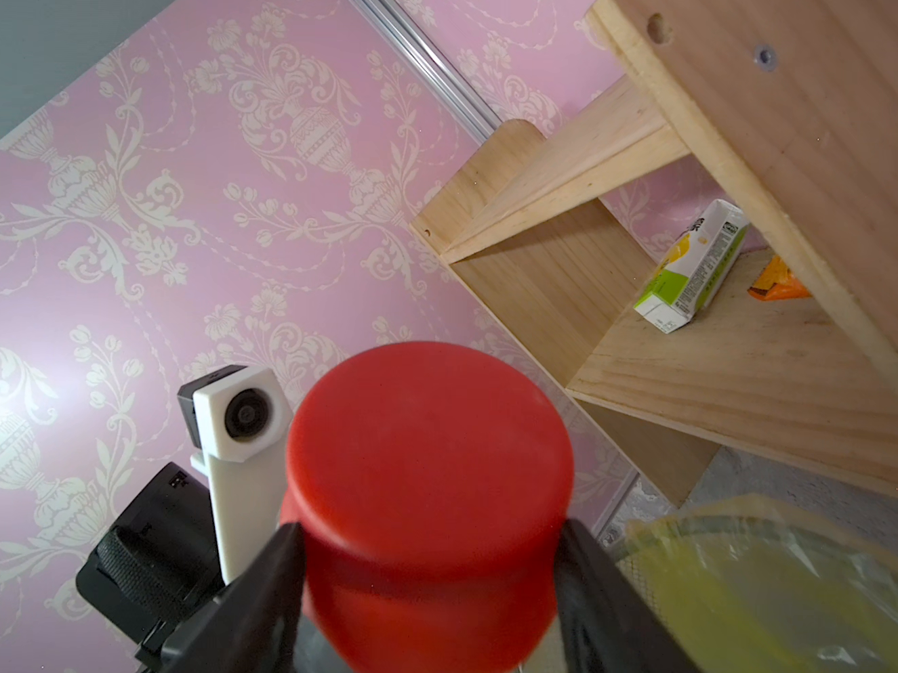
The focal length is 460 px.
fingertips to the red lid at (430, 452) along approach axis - 0.006 m.
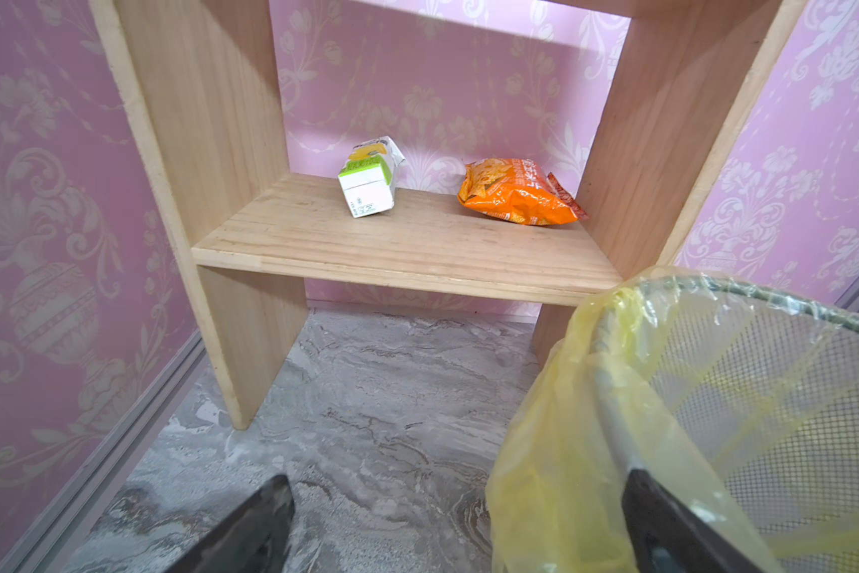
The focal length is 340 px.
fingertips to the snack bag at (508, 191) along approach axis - 0.311 m.
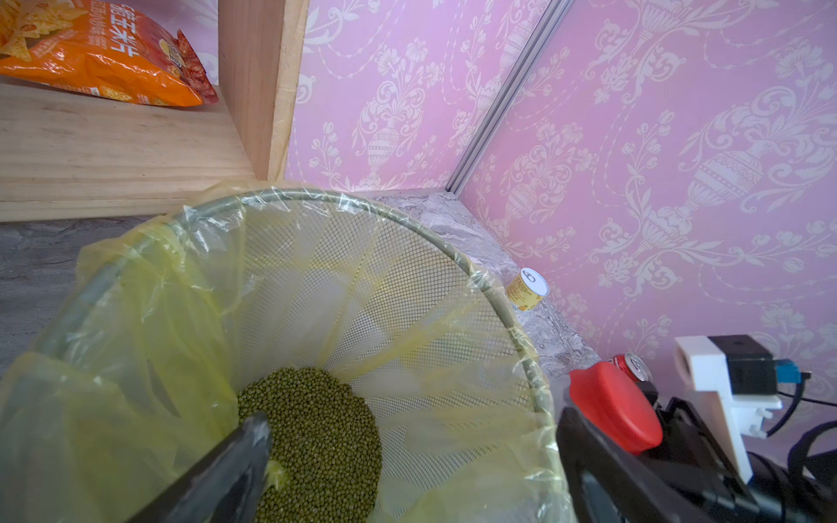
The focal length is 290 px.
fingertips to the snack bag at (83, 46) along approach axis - 0.214 m.
